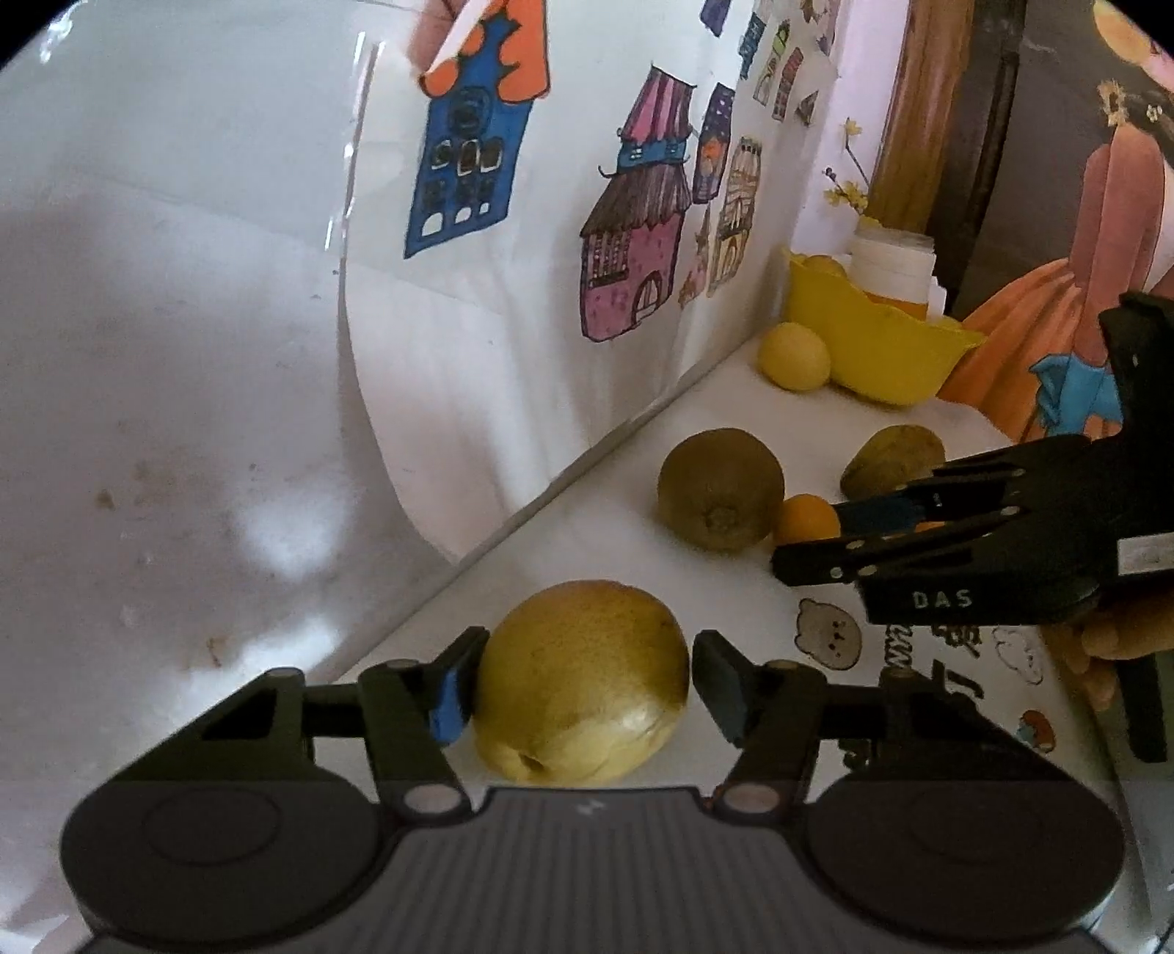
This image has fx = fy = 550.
**Were the two exactly the same model, which would appear bigger in this gripper's view, the big yellow fruit near (585,674) or the kiwi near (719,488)?**
the big yellow fruit

**Suppose the kiwi and the big yellow fruit near (585,674) were aligned directly in front of the lens, one behind the other. Which would be hidden, the kiwi or the big yellow fruit near (585,674)?**
the kiwi

**Reading the photo row by row from the top, which of the kiwi or the big yellow fruit near (585,674) would you reach first?**
the kiwi

**After rotating the image 180 degrees, would the big yellow fruit near (585,674) be shown lower than the kiwi?**
no

